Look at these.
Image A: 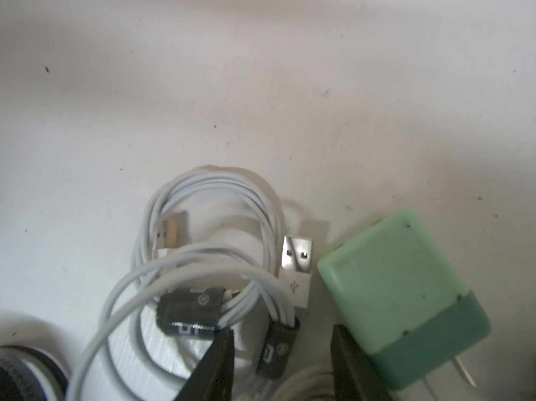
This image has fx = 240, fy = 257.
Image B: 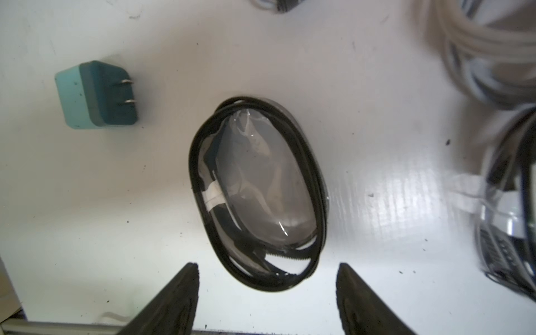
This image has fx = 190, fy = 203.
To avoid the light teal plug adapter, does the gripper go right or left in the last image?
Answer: Right
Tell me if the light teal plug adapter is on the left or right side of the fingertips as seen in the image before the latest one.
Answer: Right
